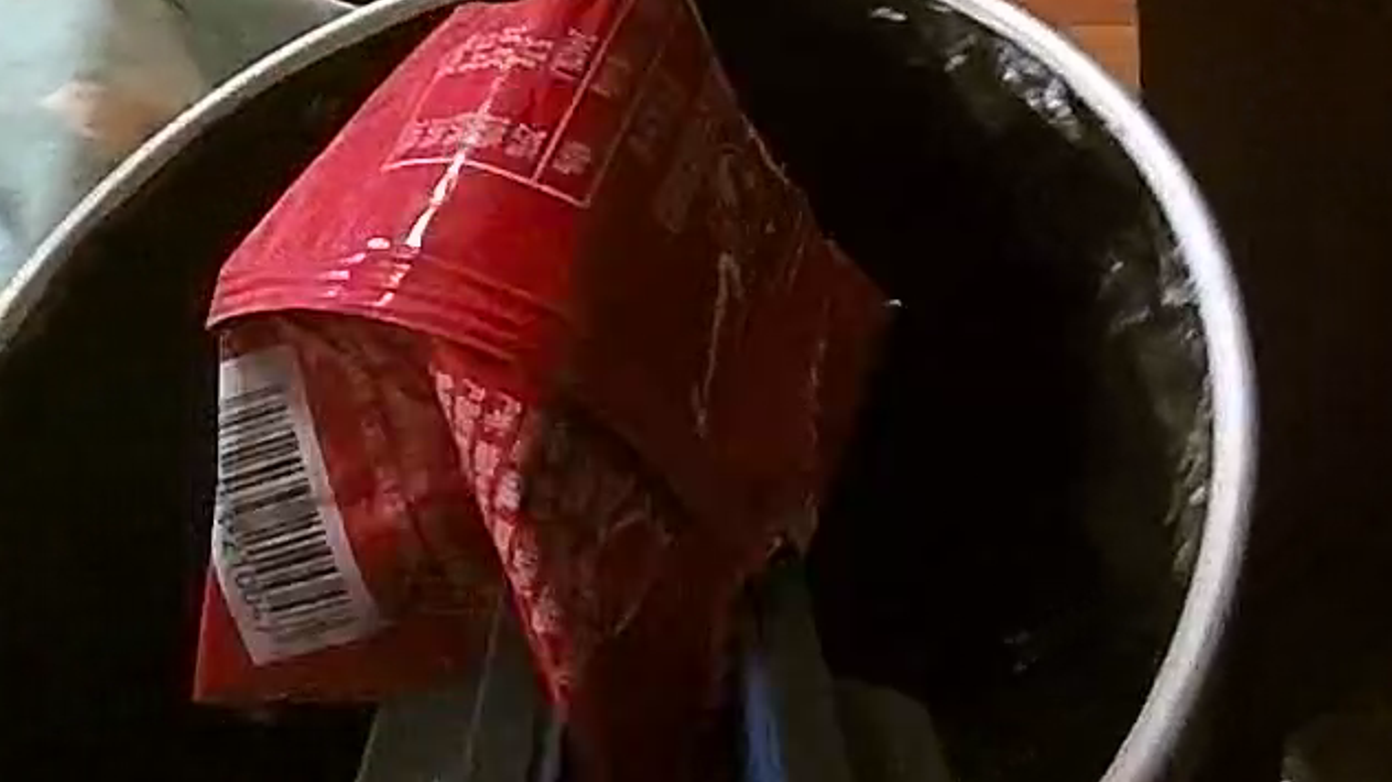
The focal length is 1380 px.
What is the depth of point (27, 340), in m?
0.202
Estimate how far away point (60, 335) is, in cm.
20.6
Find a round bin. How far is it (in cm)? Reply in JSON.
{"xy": [51, 776], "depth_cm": 16.9}
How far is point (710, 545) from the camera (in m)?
0.115
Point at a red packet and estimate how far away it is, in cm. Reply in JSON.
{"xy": [540, 349], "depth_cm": 10.9}
